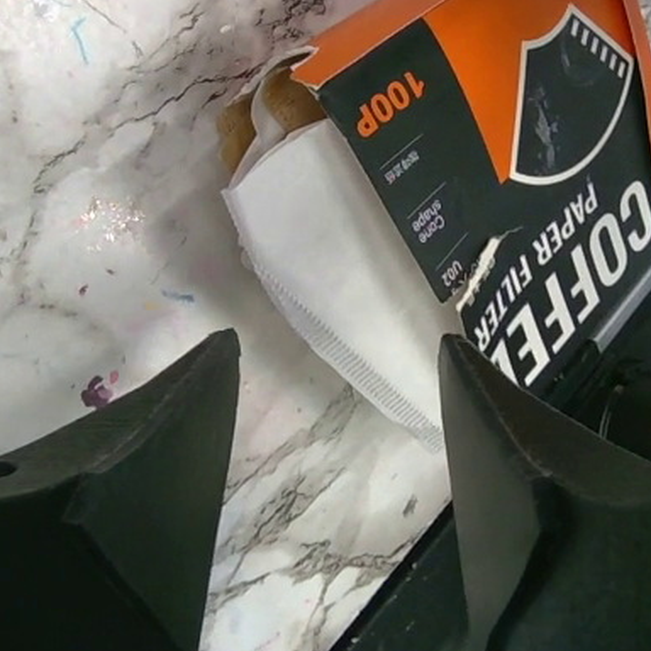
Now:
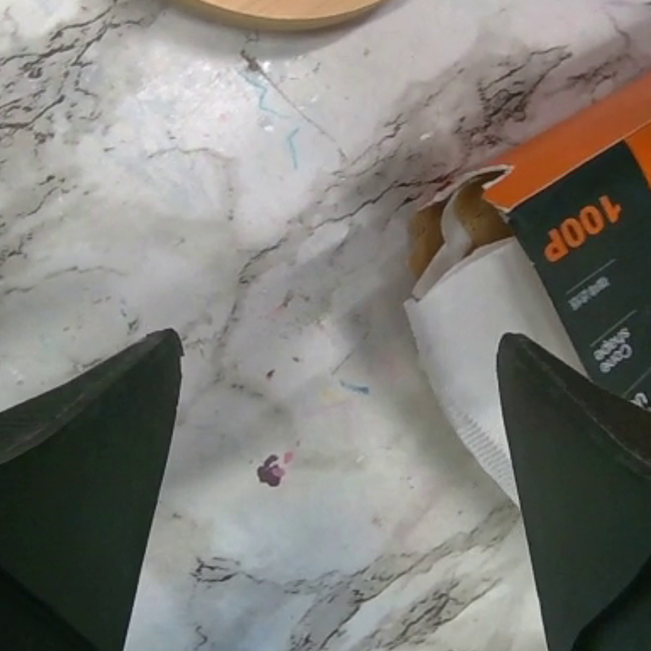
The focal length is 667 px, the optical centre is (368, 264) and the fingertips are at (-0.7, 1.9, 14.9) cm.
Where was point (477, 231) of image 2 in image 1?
[288, 119]
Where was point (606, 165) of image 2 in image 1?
[407, 41]
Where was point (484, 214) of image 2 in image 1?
[294, 101]
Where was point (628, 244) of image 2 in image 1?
[433, 119]
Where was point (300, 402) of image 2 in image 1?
[120, 317]
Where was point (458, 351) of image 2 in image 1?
[281, 236]
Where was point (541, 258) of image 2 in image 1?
[354, 134]
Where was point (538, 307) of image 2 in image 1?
[355, 184]
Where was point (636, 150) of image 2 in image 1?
[434, 27]
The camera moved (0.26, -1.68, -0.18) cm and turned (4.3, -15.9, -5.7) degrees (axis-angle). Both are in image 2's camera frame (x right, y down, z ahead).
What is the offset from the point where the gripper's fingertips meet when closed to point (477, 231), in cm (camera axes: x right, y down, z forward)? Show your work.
Same point in image 1: (288, 119)
Lens distortion: small
Without the rotation = (288, 119) rotated by (-4.3, 15.9, 5.7) degrees = (486, 172)
Disparity in y = 172 − 231 = -59 px
Pixels from centre = 172 − 264 = -92 px
Depth = (focal length × move down − pixels from centre × move ahead) ÷ disparity = (667 × (-1.68) − (-92) × (-0.18)) ÷ (-59) = (-1120.56 − 16.56) ÷ (-59) = -1137.12 ÷ (-59) = 19.3 cm
Right of the camera = (x − centre x) × depth ÷ focal length = (477 − 368) × 19.3 ÷ 667 = 3.2 cm
Down from the camera = (y − centre y) × depth ÷ focal length = (231 − 264) × 19.3 ÷ 667 = -1.0 cm
From the fingertips = (right, down, depth) − fingertips = (3.2, -1.0, 19.3) − (-0.7, 1.9, 14.9) = (3.9, -2.9, 4.4) cm
Between the fingers? no
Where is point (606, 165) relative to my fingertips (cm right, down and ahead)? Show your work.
Same point in image 1: (407, 41)
Lens distortion: small
Without the rotation = (407, 41) rotated by (-4.3, 15.9, 5.7) degrees = (619, 98)
Disparity in y = 98 − 165 = -67 px
Pixels from centre = 98 − 264 = -166 px
Depth = (focal length × move down − pixels from centre × move ahead) ÷ disparity = (667 × (-1.68) − (-166) × (-0.18)) ÷ (-67) = (-1120.56 − 29.88) ÷ (-67) = -1150.44 ÷ (-67) = 17.2 cm
Right of the camera = (x − centre x) × depth ÷ focal length = (606 − 368) × 17.2 ÷ 667 = 6.1 cm
Down from the camera = (y − centre y) × depth ÷ focal length = (165 − 264) × 17.2 ÷ 667 = -2.6 cm
From the fingertips = (right, down, depth) − fingertips = (6.1, -2.6, 17.2) − (-0.7, 1.9, 14.9) = (6.8, -4.5, 2.3) cm
Between the fingers? no
